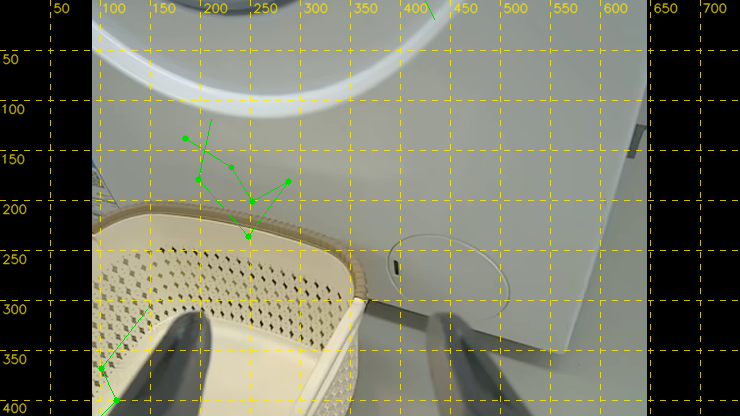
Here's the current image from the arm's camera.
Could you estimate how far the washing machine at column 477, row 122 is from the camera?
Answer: 39.7 centimeters
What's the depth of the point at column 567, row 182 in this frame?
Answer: 39.6 centimeters
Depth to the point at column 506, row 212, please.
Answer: 42.9 centimeters
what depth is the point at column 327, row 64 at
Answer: 43.3 centimeters
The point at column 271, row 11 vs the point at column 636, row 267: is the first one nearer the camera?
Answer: yep
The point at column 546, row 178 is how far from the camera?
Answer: 40.1 centimeters
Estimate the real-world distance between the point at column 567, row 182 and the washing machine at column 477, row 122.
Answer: 7.1 centimeters
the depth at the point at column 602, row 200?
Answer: 39.5 centimeters
